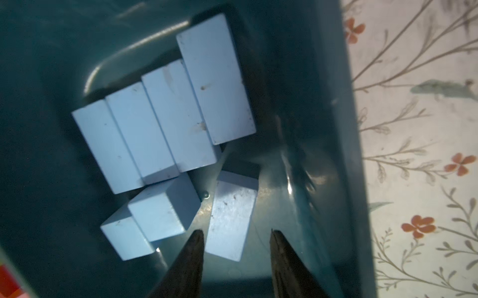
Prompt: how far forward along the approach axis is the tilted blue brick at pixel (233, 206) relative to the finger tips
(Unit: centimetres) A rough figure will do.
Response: ~2 cm

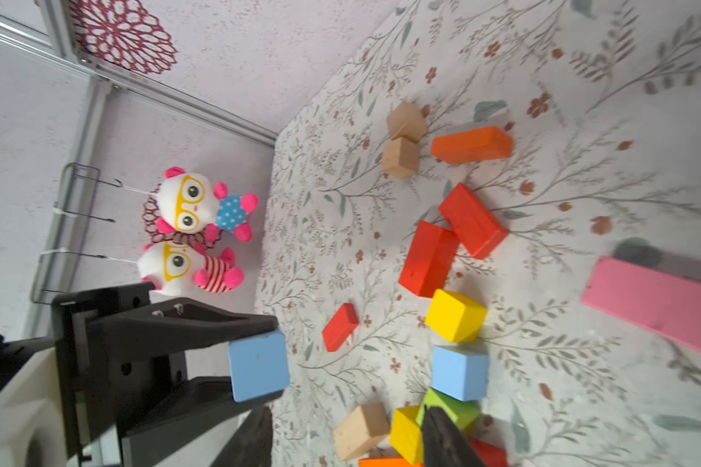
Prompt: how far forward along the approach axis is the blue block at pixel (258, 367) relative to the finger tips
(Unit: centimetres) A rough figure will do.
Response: ~5 cm

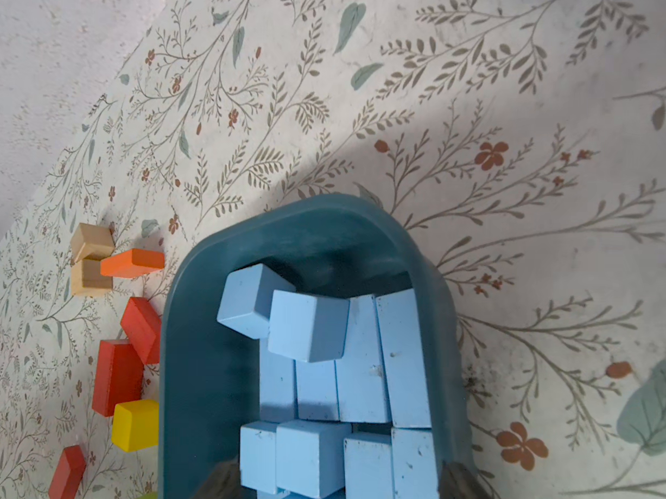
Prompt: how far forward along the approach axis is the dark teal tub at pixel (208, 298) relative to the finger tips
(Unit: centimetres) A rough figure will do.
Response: ~13 cm

